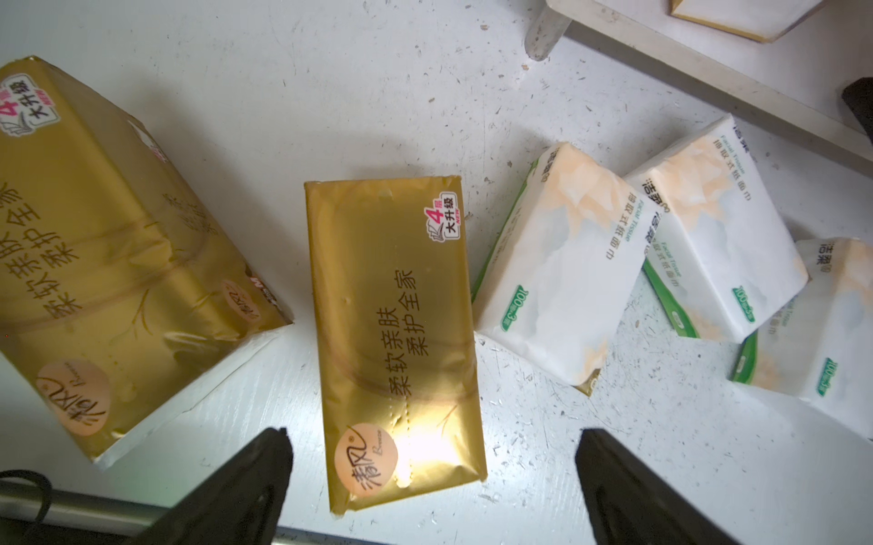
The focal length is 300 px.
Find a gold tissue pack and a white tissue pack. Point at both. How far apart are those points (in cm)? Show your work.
Gold tissue pack: pixel (404, 445), depth ~ 14.9 cm
White tissue pack: pixel (556, 280), depth ~ 18.9 cm
Gap across the image ~ 11.6 cm
Depth gap = 18.9 - 14.9 = 4.0 cm
Straight-line distance = sqrt(gap across the image**2 + depth gap**2) = sqrt(11.6**2 + 4.0**2) = 12.3 cm
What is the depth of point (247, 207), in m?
0.212
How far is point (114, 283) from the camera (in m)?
0.129
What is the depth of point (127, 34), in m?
0.205
